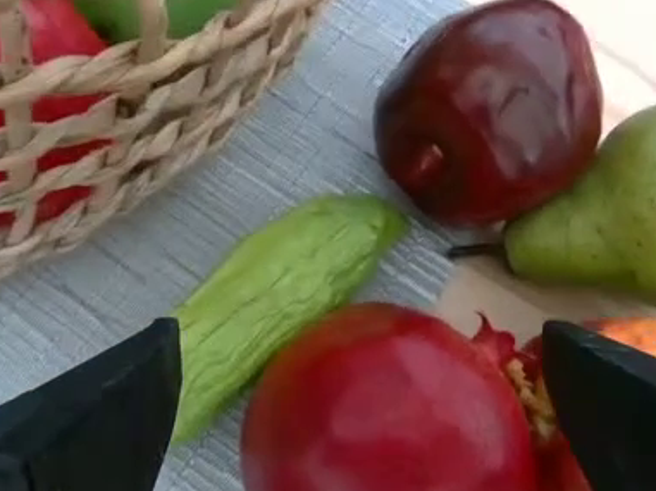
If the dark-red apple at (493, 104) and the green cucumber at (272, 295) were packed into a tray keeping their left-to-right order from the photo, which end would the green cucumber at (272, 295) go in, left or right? Left.
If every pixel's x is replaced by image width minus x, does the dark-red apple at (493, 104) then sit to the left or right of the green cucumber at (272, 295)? Left.
